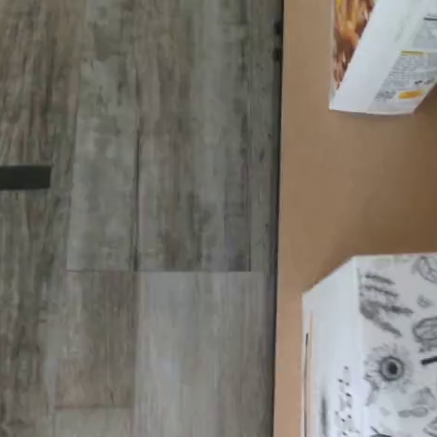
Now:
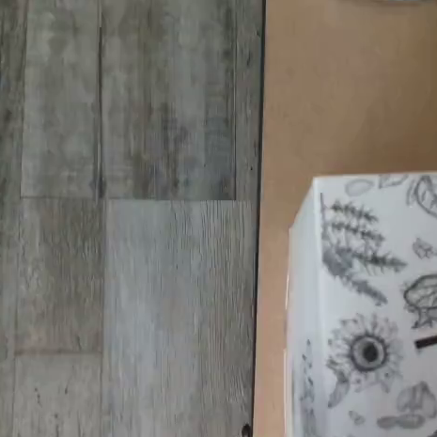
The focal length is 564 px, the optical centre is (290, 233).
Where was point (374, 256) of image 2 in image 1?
[393, 306]
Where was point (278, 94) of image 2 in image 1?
[292, 186]
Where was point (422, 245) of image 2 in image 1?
[423, 299]
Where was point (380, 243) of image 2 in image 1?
[396, 298]
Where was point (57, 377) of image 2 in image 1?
[93, 430]
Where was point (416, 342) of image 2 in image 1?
[422, 361]
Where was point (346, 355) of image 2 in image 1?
[377, 371]
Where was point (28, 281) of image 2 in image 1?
[70, 343]
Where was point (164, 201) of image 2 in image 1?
[190, 273]
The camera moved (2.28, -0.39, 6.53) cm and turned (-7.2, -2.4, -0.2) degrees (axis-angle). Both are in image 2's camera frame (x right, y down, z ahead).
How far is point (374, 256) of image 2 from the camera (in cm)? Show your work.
In image 1: (393, 306)
Lens distortion: small
Corrected for the turn = (393, 306) rotated by (7.2, 2.4, 0.2) degrees = (417, 235)
Parallax in x = 417 - 374 = 43 px
Pixels from centre = 417 - 290 = 127 px
Depth = (focal length * move right - pixels from centre * move ahead) / parallax = (564 * 2.28 - 127 * 6.53) / 43 = (1285.92 - 829.31) / 43 = 456.61 / 43 = 10.6 cm
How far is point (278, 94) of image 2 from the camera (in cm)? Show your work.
In image 1: (292, 186)
Lens distortion: small
Corrected for the turn = (292, 186) rotated by (7.2, 2.4, 0.2) degrees = (316, 113)
Parallax in x = 316 - 278 = 38 px
Pixels from centre = 316 - 290 = 26 px
Depth = (focal length * move right - pixels from centre * move ahead) / parallax = (564 * 2.28 - 26 * 6.53) / 38 = (1285.92 - 169.78) / 38 = 1116.14 / 38 = 29.4 cm
